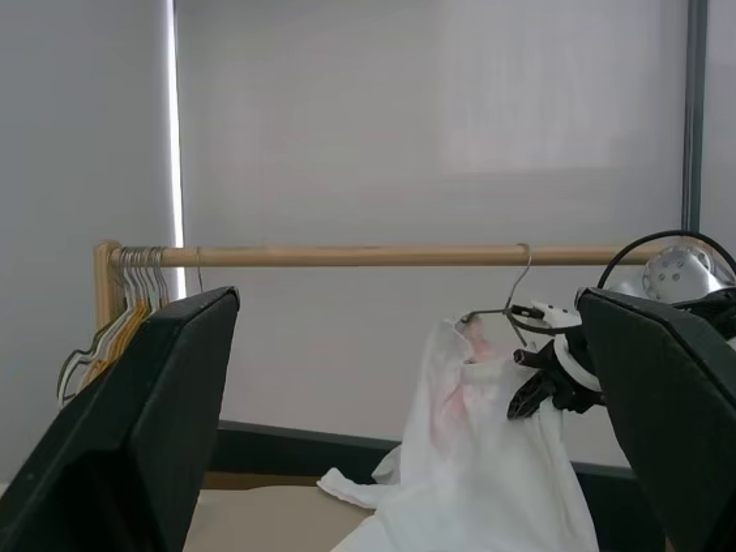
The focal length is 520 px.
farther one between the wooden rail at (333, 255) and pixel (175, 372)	The wooden rail at (333, 255).
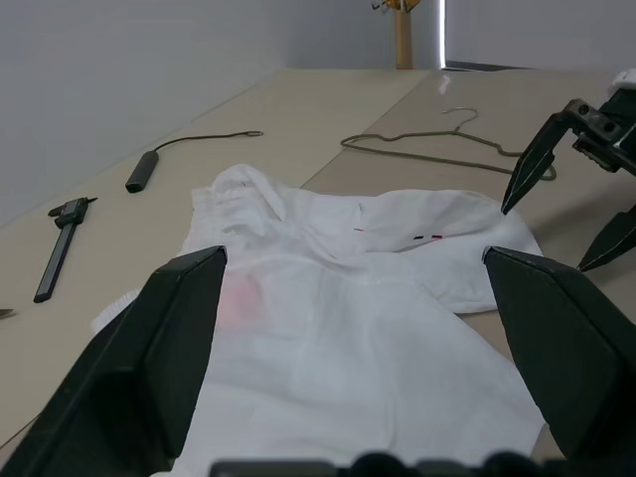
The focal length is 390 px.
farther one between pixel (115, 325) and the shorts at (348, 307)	The shorts at (348, 307).
